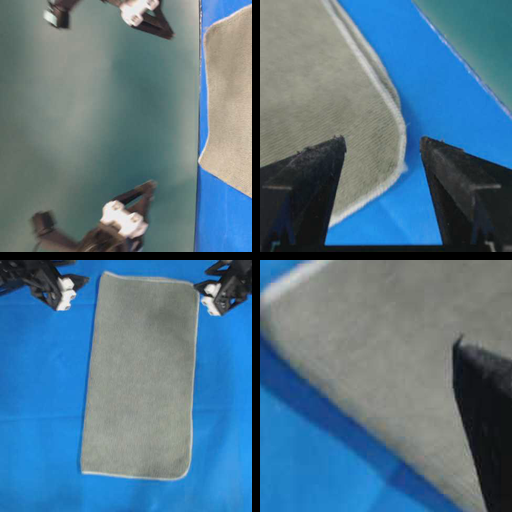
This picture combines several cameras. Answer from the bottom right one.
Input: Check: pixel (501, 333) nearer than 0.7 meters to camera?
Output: yes
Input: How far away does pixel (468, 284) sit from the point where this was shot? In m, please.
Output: The camera sees pixel (468, 284) at a depth of 0.294 meters.
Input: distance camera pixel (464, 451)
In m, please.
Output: Seen from the camera, pixel (464, 451) lies at a depth of 0.268 meters.
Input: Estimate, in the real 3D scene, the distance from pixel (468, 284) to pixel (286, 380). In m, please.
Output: Pixel (286, 380) lies at a distance from pixel (468, 284) of about 0.079 meters.
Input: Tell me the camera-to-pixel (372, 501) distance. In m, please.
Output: Seen from the camera, pixel (372, 501) lies at a depth of 0.265 meters.
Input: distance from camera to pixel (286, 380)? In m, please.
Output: Pixel (286, 380) is at a depth of 0.279 meters.
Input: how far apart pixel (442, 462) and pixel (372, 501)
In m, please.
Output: In the real scene, pixel (442, 462) and pixel (372, 501) are separated by 0.028 meters, point to point.
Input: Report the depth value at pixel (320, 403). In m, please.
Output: From the viewpoint of this photo, pixel (320, 403) is 0.277 meters away.
